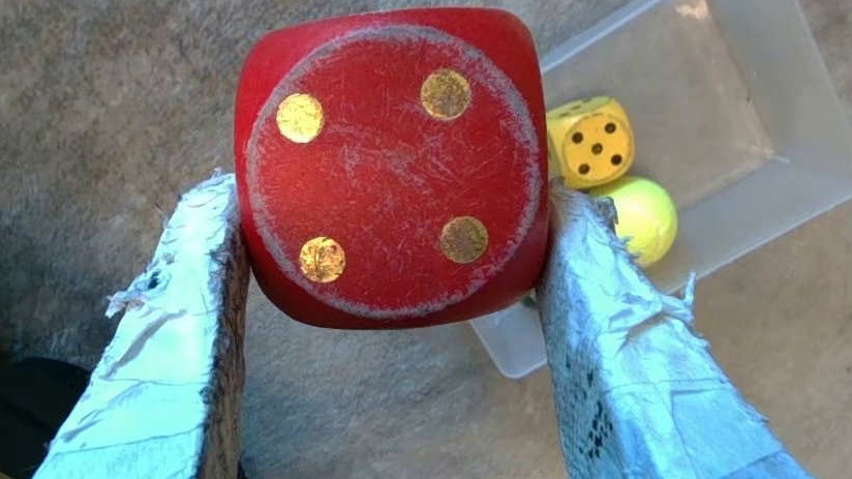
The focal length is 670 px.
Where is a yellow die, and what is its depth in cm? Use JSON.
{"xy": [591, 140], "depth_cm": 43.5}
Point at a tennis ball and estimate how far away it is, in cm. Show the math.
Location: (646, 209)
Opposite edges: (619, 178), (666, 251)
Apparent size = √((666 - 619)² + (251 - 178)²) = 87 px
Real size ≈ 5.9 cm
Distance = focal length · real size / apparent size = 670 · 5.9 / 87 = 45.4 cm
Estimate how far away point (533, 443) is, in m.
0.562
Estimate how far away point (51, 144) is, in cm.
49.7
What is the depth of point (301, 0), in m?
0.464
